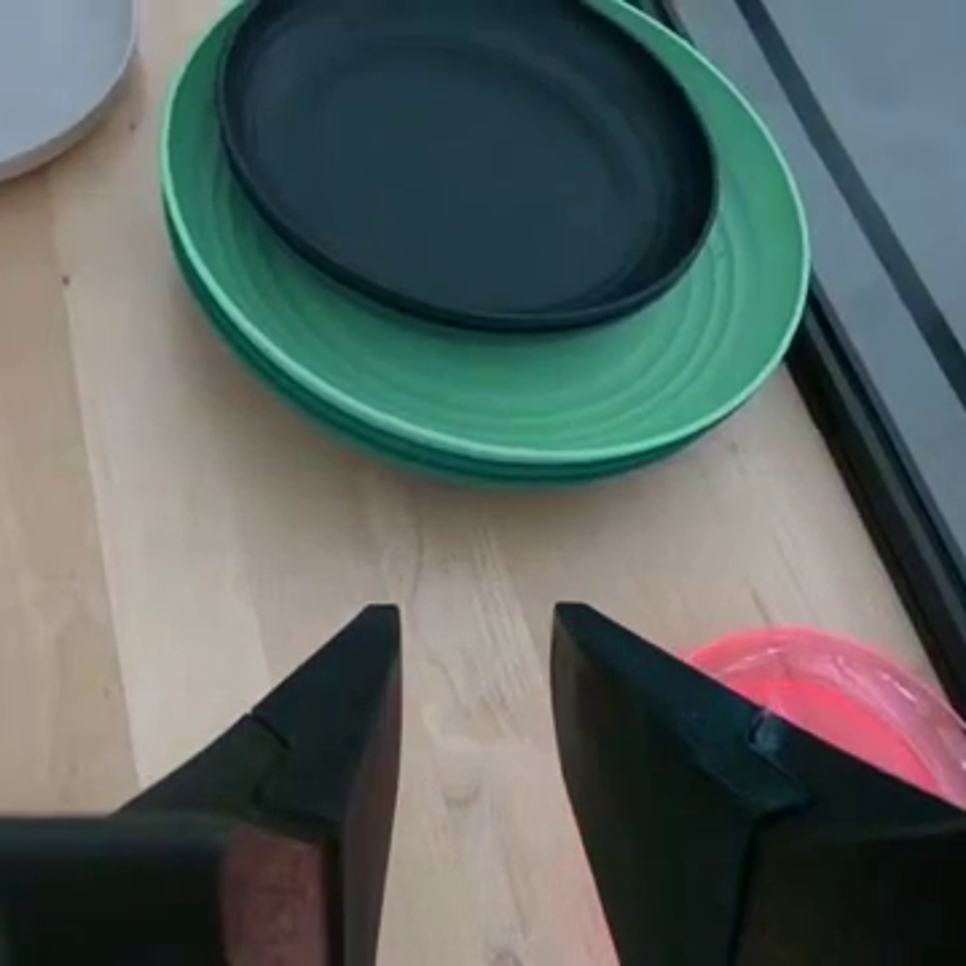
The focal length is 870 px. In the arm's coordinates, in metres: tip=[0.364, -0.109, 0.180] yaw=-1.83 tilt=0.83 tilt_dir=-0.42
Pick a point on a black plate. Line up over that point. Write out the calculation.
Black plate: at (462, 148)
Spot straight below the gripper: (322, 806)
Gap right in the picture ≈ 0.044 m
Gap up in the picture ≈ 0.247 m
Picture right, in the arm's axes = (cos(yaw), sin(yaw)) = (cos(-1.83), sin(-1.83)) = (-0.256, -0.967)
Picture up, in the arm's axes = (-sin(yaw), cos(yaw)) = (0.967, -0.256)
Move = gap right × picture right + gap up × picture up = 0.044 × (-0.256, -0.967) + 0.247 × (0.967, -0.256) = (0.228, -0.106) m
Goal = tip + move = (0.364, -0.109) + (0.228, -0.106) = (0.592, -0.215) m
Length of the move = √(0.228² + (-0.106)²) = 0.251 m
Lined up already (within 0.02 m)? 0.251 ≥ 0.02, so no
